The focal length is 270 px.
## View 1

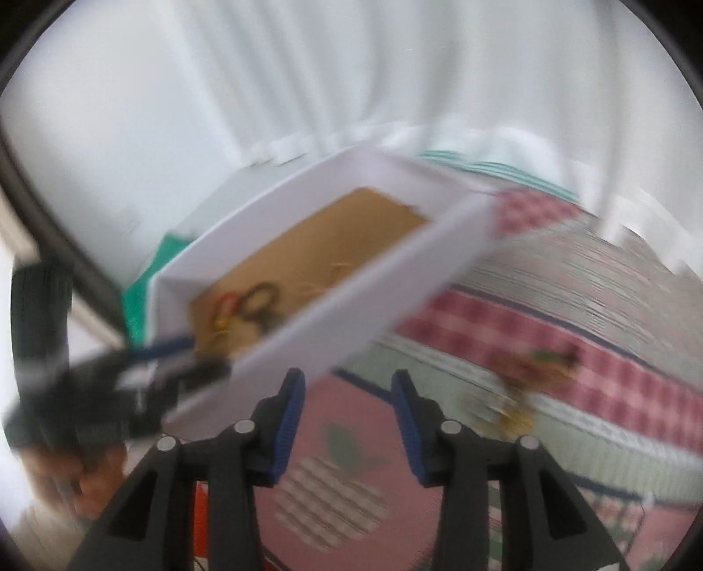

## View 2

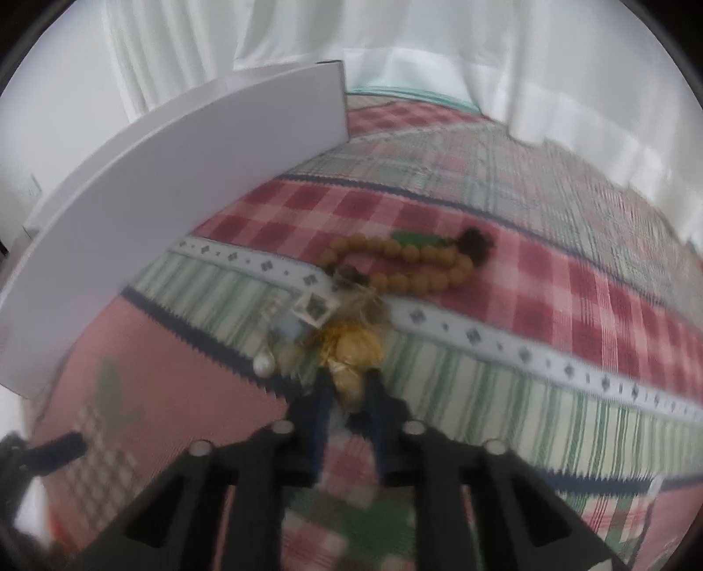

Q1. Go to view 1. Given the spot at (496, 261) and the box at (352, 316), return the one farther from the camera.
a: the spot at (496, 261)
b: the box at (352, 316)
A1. a: the spot at (496, 261)

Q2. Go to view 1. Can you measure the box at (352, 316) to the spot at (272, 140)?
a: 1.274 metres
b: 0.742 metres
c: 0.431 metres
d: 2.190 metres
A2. b: 0.742 metres

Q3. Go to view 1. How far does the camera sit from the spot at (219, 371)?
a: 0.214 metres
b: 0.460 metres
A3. a: 0.214 metres

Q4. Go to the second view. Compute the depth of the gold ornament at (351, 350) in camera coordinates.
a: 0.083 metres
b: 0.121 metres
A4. b: 0.121 metres

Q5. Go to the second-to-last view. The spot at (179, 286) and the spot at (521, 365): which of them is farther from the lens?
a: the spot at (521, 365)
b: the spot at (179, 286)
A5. b: the spot at (179, 286)

